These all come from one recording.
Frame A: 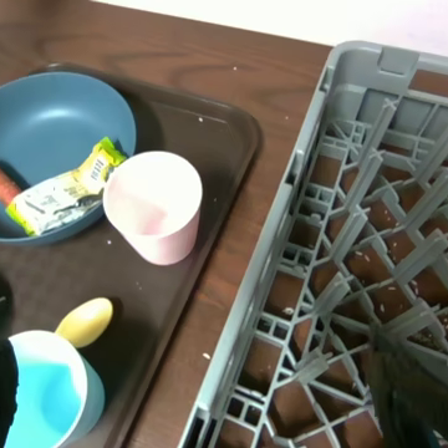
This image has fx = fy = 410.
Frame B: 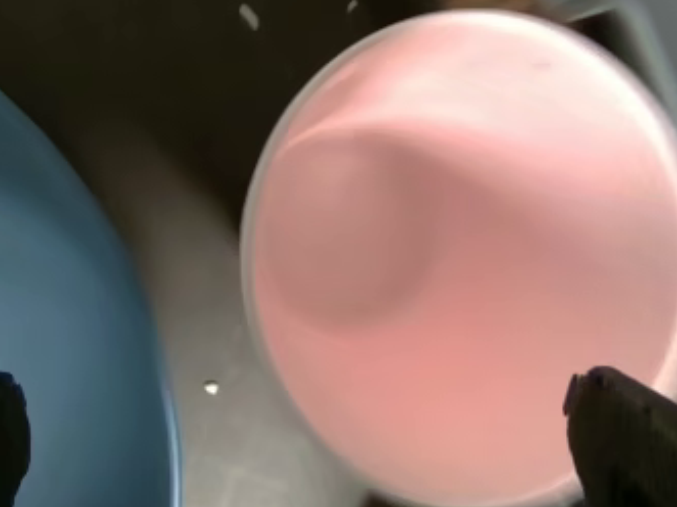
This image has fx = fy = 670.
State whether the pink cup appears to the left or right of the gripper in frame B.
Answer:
right
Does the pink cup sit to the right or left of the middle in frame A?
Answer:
left
